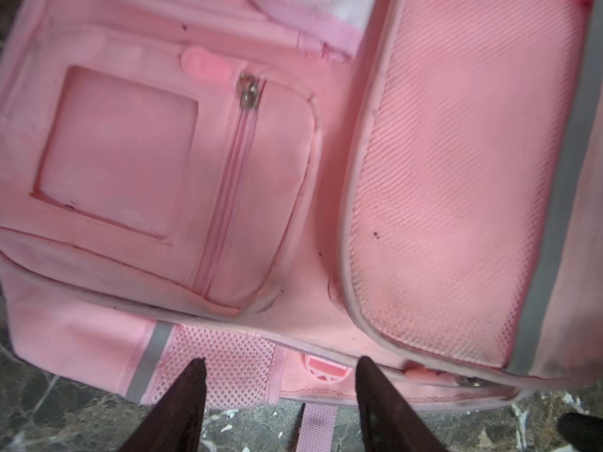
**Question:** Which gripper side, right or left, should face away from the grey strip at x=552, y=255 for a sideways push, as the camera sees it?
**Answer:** left

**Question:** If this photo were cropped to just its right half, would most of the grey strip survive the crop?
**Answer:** yes

